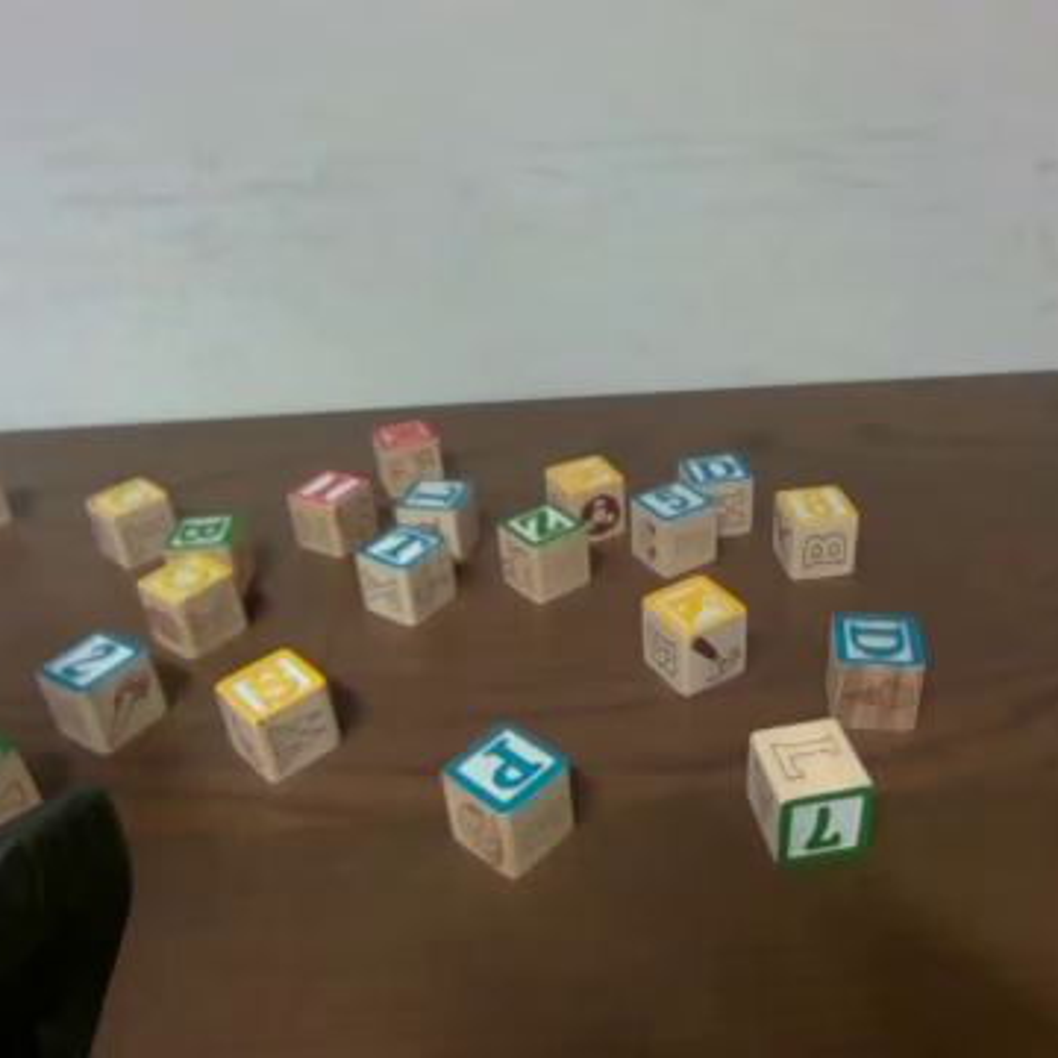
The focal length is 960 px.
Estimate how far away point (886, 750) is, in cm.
34.1
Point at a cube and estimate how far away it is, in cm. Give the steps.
Position in the image: (806, 780)
Edges: (797, 723), (822, 859)
Span in pixels = sqrt((822 - 797)^2 + (859 - 723)^2) = 138 px
Physical span ≈ 4.2 cm
Distance from the camera = focal length * physical span / span in pixels = 960 * 4.2 / 138 = 29.2 cm
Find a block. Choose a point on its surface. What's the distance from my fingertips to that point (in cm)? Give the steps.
Where the fingertips would meet: pixel (597, 875), depth ≈ 9.5 cm
Block: pixel (506, 777), depth ≈ 29.5 cm
Ahead = object depth - fingertip depth = 29.5 - 9.5 = 20.0 cm
Right of the fingertips ≈ -2.8 cm
Down from the fingertips ≈ 4.3 cm
Distance = sqrt(ahead^2 + right^2 + down^2) = sqrt(20.0^2 + (-2.8)^2 + 4.3^2) = 20.6 cm
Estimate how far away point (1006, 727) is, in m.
0.349
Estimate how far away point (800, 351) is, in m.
0.621
